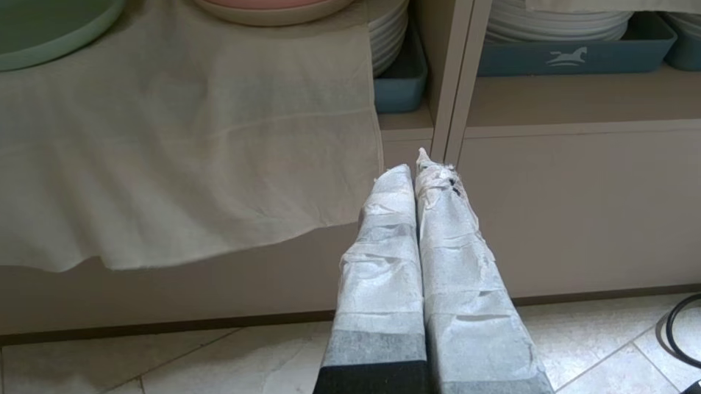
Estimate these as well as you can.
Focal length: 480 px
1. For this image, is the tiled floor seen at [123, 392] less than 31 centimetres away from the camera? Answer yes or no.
No.
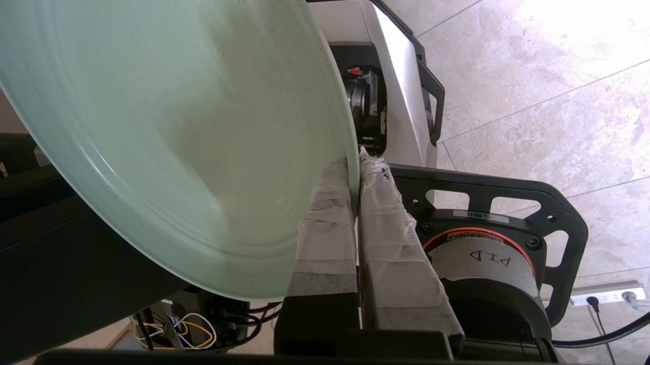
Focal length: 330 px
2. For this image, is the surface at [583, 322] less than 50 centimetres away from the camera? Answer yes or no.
No.
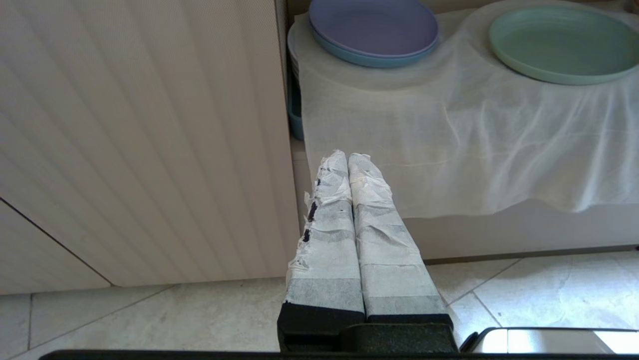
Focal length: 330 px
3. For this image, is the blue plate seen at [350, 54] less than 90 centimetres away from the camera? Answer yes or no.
Yes.
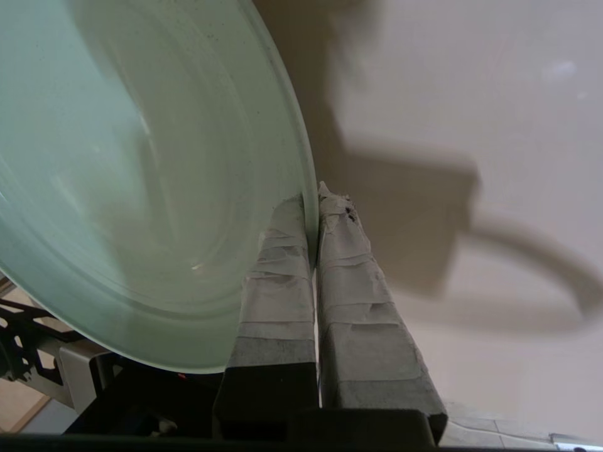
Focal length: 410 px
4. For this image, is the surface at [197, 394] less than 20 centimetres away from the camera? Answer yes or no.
No.
